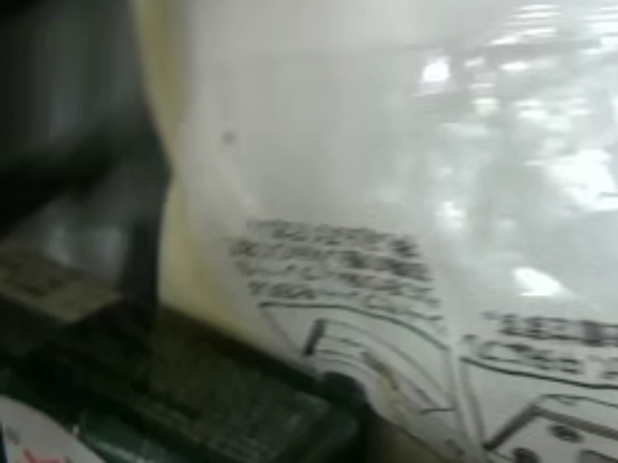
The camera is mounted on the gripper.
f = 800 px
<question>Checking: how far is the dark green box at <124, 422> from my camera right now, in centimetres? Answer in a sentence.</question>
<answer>Along the camera's viewing axis, the dark green box at <124, 422> is 9.1 centimetres out.</answer>
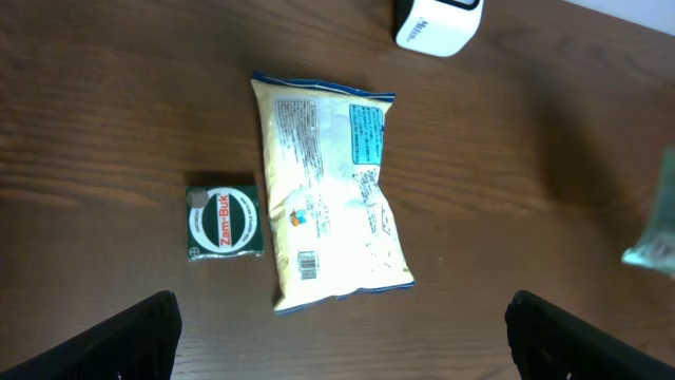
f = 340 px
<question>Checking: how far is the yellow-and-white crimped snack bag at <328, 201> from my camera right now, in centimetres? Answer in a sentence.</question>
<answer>Along the camera's viewing axis, the yellow-and-white crimped snack bag at <328, 201> is 30.6 centimetres out.</answer>
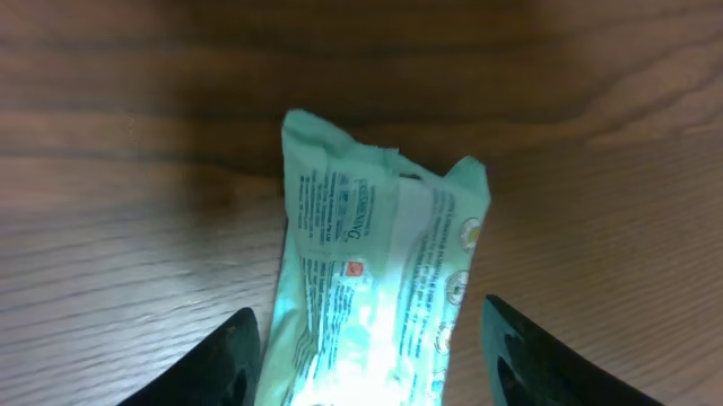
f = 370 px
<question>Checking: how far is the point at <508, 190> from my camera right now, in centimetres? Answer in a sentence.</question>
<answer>Along the camera's viewing axis, the point at <508, 190> is 17.1 centimetres out.</answer>
